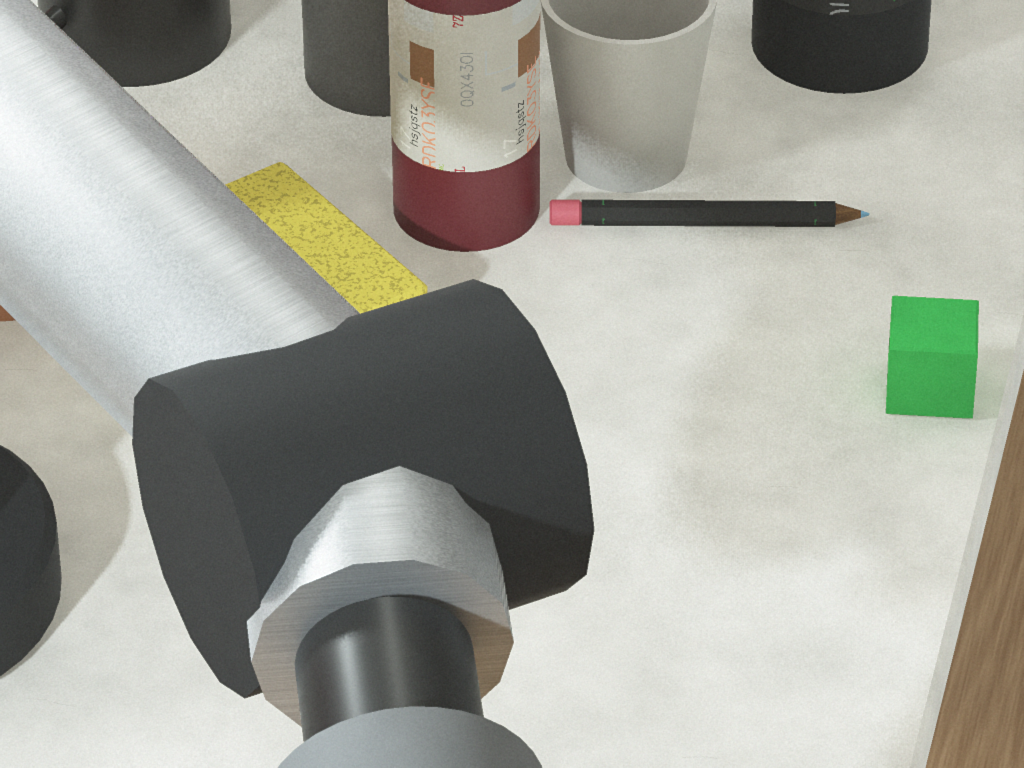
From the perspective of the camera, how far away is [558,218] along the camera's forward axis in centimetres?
180.4

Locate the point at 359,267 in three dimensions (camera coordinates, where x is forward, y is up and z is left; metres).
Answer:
(1.744, 0.046, 0.060)

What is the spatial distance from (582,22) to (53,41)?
44.1 cm

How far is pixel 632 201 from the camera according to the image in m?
1.807

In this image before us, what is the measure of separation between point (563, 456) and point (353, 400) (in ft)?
0.217

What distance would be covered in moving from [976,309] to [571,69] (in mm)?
199

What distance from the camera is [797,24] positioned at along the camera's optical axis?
6.127 ft

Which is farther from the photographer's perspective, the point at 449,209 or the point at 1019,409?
the point at 1019,409

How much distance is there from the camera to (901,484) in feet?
5.526

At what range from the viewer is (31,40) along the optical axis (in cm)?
142.2

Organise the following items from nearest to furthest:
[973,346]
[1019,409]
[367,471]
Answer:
[367,471] → [973,346] → [1019,409]

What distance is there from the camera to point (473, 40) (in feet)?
5.684

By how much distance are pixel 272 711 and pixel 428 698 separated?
0.325 metres

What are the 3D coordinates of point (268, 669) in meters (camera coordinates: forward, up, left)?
(1.317, -0.084, 0.072)

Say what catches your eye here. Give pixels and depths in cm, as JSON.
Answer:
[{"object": "pencil", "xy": [700, 213], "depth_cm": 180.4}, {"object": "cup", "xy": [627, 86], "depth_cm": 178.5}]

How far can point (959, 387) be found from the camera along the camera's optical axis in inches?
67.08

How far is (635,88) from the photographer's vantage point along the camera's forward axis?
178.6cm

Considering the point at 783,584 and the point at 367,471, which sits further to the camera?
the point at 783,584
